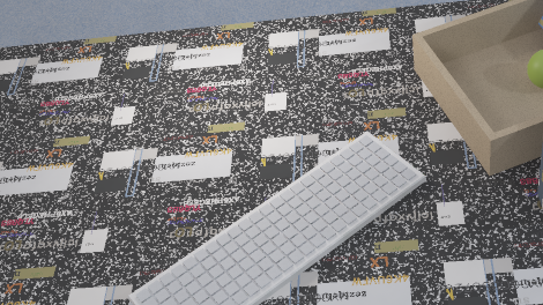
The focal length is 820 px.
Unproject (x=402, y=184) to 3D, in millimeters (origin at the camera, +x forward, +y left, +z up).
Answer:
(1175, -189, -46)

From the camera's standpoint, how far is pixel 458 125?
123.7 cm

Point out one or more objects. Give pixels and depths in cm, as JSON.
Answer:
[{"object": "keyboard", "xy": [273, 244], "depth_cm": 114.6}]

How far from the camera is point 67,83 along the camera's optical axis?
4.867ft

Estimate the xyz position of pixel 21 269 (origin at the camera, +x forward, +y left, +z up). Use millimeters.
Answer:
(1213, 361, -170)

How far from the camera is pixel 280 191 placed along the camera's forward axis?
3.973ft

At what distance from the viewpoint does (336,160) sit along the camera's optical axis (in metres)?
1.228

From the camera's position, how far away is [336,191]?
118.7 cm

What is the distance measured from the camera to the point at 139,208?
4.112 ft

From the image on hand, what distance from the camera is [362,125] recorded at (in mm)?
1291

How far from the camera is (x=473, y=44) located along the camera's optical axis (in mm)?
1342
